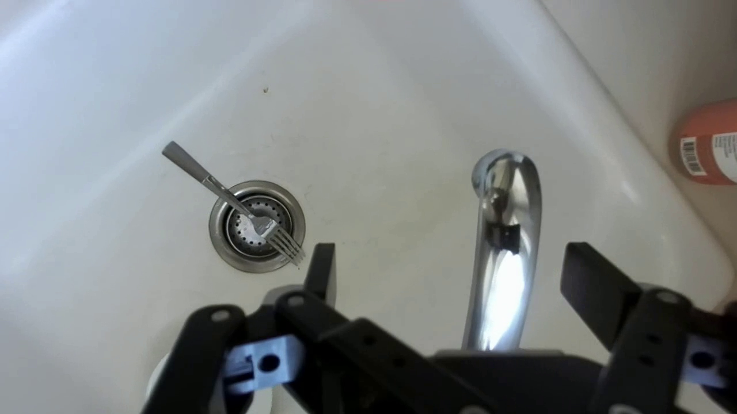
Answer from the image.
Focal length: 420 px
- depth of the spot at x=121, y=66: 399 millimetres
- the spot at x=330, y=264 camera depth: 139 millimetres
- the spot at x=346, y=121 distance from the spot at x=198, y=301: 282 millimetres
- farther of the spot at x=198, y=301 and the spot at x=660, y=193: the spot at x=198, y=301
